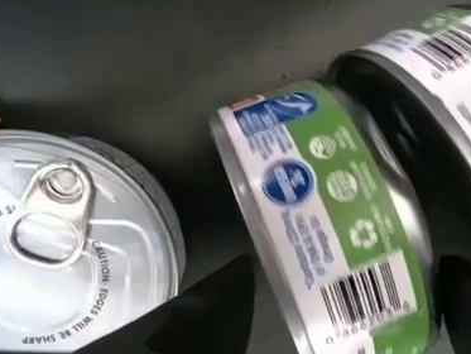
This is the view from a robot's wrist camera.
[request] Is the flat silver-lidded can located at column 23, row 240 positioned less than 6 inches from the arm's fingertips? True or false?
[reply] true
